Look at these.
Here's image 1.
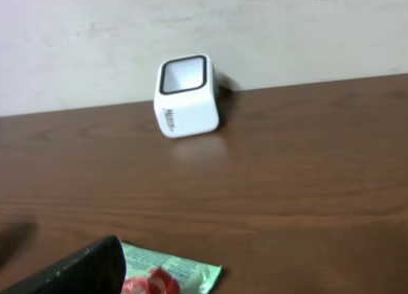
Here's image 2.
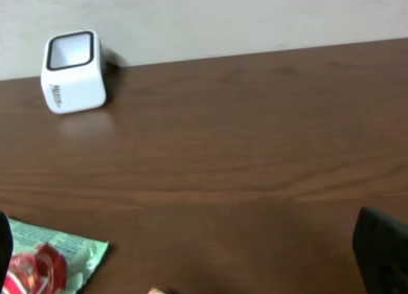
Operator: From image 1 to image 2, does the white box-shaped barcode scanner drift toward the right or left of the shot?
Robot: left
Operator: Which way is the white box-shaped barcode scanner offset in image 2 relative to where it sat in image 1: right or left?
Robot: left
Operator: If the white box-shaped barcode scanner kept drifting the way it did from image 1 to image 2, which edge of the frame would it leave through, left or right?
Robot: left
